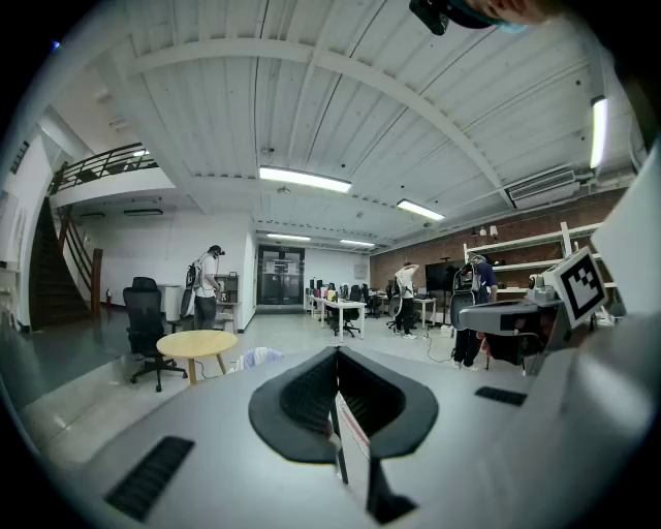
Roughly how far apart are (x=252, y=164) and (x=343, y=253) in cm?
435.5

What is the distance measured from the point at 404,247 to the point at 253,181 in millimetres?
4765

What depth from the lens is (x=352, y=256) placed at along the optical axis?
594.5cm

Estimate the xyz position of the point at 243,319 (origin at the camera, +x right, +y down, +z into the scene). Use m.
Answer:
(-2.015, 1.136, 3.125)

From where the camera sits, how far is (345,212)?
3612mm

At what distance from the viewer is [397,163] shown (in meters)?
1.918

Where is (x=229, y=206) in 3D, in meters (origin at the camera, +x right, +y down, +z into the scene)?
(-2.363, -1.443, 3.045)

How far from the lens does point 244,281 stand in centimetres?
330.4

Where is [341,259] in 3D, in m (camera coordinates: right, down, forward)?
(0.303, -0.347, 5.826)

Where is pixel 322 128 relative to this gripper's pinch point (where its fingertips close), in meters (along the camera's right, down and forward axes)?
(-0.126, -1.638, 1.294)

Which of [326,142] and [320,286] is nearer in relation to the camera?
[326,142]

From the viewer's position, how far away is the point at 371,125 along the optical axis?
1339mm

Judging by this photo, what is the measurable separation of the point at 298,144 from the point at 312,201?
4.964 ft

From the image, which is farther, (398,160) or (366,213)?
(366,213)

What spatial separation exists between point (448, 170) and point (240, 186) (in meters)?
3.344

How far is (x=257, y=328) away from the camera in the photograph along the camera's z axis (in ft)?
11.679

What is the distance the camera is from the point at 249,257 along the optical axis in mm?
3838

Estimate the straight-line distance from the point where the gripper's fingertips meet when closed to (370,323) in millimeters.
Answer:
4622

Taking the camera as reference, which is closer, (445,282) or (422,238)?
(445,282)

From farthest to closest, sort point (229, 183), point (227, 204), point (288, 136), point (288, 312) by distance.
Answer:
point (288, 312) > point (227, 204) > point (229, 183) > point (288, 136)

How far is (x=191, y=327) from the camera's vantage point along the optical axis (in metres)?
2.411

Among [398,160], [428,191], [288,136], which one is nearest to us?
[288,136]

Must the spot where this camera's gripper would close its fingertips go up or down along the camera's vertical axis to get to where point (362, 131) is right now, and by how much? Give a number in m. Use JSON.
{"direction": "up", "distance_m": 1.639}

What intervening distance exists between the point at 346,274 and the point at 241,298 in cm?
372.8

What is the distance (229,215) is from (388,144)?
11.607 ft

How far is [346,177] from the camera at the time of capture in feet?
7.587

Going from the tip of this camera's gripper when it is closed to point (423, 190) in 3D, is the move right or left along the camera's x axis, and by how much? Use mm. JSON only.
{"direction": "right", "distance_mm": 1665}
